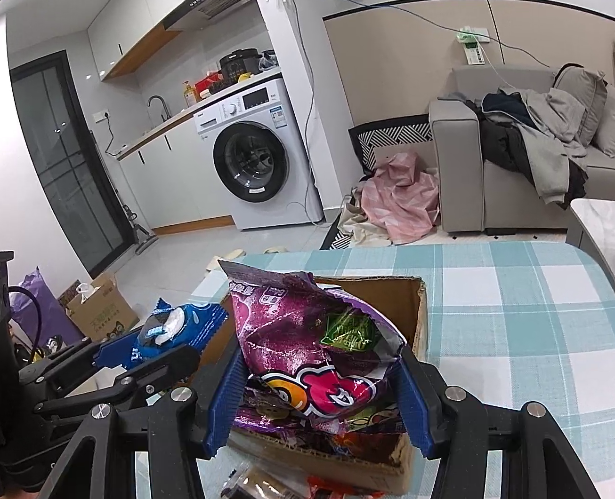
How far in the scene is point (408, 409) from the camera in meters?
0.077

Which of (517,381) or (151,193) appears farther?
(151,193)

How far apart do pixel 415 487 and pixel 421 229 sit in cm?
123.4

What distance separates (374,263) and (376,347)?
362 millimetres

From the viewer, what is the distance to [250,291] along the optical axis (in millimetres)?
115

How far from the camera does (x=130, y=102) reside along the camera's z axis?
2.301 metres

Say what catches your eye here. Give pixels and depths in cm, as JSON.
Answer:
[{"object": "purple snack bag", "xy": [304, 342], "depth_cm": 10.1}]

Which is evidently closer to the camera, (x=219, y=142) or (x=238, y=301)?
(x=238, y=301)

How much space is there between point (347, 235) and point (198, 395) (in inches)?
55.38

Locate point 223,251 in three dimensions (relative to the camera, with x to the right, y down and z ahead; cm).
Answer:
(-55.2, 0.9, 185.5)

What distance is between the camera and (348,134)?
5.929 feet

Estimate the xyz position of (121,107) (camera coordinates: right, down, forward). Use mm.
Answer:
(-1887, -1471, 2219)

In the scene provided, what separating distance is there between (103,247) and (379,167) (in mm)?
2514

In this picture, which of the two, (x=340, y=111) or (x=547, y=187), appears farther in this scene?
(x=340, y=111)

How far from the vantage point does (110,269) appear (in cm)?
226.0

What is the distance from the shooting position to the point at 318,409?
3.52 inches

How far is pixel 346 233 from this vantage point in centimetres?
145.8

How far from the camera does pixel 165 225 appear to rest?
2546 mm
